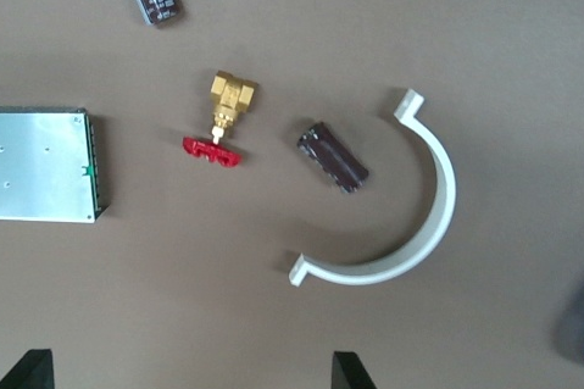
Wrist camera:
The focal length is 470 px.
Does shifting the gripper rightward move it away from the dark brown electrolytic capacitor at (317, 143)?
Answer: no
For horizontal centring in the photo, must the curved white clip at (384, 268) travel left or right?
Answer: left
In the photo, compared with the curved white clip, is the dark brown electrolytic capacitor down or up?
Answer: up
